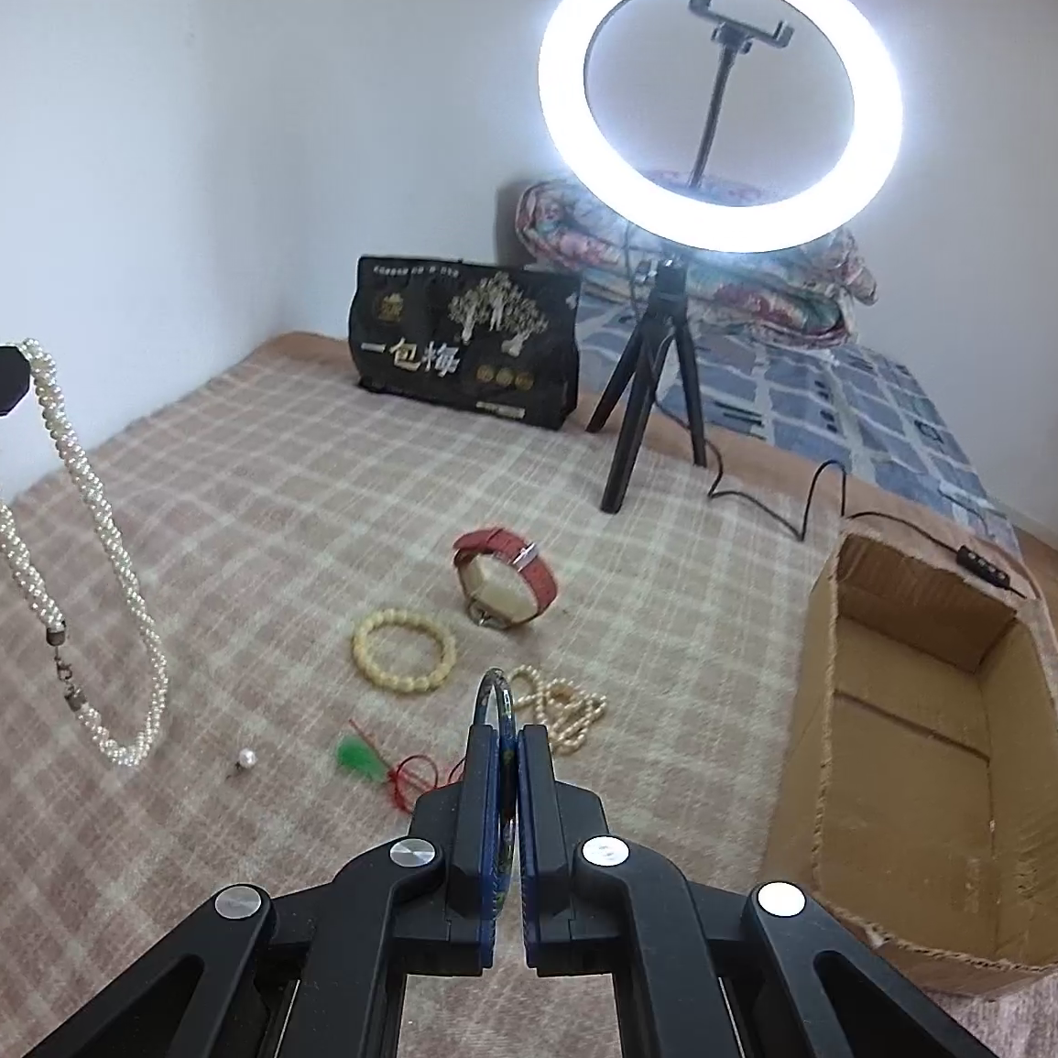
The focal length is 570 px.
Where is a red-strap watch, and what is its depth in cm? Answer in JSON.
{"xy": [506, 580], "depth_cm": 30.3}
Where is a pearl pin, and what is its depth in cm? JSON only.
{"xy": [246, 760], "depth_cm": 23.3}
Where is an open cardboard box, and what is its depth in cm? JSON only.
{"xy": [932, 768], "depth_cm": 24.6}
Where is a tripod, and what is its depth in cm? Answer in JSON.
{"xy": [635, 411], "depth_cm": 40.3}
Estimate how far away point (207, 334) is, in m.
0.527
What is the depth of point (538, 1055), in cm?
15.6
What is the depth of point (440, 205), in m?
0.803
